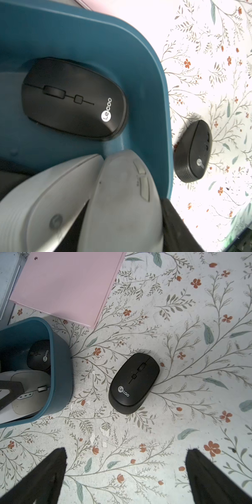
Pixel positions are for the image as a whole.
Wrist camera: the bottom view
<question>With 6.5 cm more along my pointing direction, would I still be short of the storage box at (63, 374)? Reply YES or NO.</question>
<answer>YES.</answer>
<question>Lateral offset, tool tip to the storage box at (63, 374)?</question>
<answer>11 cm to the left, approximately.</answer>
